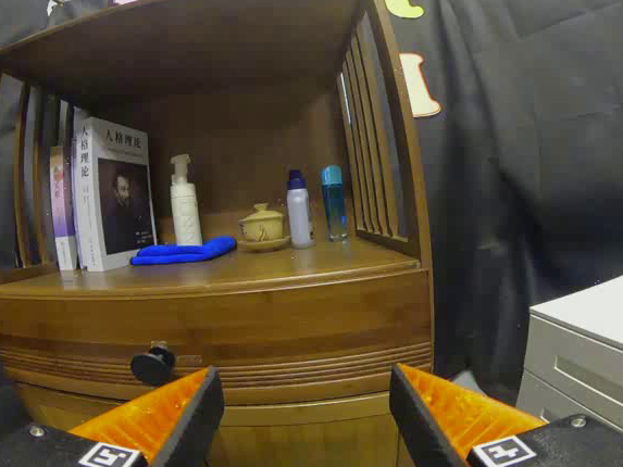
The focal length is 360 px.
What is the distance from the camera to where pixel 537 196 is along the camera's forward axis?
0.919m

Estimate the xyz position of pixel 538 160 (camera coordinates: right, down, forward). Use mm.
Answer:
(694, -248, 904)

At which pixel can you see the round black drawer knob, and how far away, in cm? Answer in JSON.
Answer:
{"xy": [152, 364], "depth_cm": 24.4}

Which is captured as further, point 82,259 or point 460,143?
point 460,143

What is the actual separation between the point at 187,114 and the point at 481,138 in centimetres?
94.8

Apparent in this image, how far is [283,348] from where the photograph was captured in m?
0.285

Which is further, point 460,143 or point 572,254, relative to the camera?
point 460,143

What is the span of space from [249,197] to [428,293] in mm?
429

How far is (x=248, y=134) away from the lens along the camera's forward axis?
62.9 centimetres

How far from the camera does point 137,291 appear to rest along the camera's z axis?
295mm

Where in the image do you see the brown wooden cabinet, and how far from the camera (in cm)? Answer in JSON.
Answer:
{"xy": [202, 175], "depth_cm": 62.9}

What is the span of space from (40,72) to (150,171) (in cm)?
30.9

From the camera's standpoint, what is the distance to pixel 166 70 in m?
0.498

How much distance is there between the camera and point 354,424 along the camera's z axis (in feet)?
0.953

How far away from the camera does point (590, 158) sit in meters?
0.733

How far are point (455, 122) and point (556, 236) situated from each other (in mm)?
567

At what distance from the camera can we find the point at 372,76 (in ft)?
1.405

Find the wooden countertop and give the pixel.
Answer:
(313, 259)

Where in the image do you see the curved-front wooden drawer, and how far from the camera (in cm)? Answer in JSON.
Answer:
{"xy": [208, 333], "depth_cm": 28.2}

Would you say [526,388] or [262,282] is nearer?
[262,282]

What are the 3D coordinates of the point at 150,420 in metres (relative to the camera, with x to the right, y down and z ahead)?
(-0.053, 0.073, 0.095)
